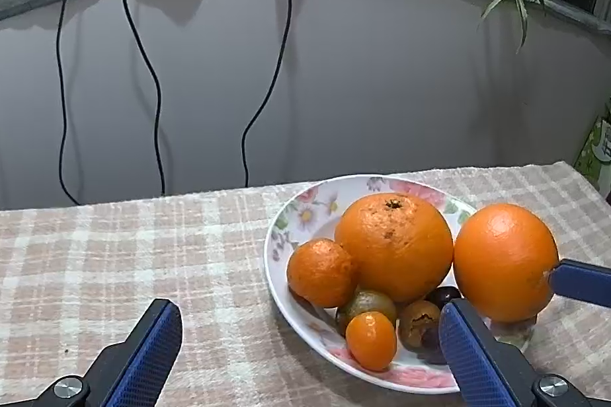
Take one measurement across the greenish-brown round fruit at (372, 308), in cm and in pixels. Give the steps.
True size ≈ 3.2 cm
Edge pixels: (336, 315), (394, 304)
Apparent size = √((394 − 336)² + (315 − 304)²) = 59 px
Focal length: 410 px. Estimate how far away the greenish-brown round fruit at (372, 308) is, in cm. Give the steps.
Distance from the camera = focal length × true size ÷ apparent size = 410 × 3.2 ÷ 59 = 22.2 cm
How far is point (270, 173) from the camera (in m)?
0.549
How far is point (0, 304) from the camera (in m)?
0.194
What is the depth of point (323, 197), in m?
0.285
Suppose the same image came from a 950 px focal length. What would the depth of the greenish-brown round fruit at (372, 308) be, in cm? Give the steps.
Distance from the camera = focal length × true size ÷ apparent size = 950 × 3.2 ÷ 59 = 51.5 cm
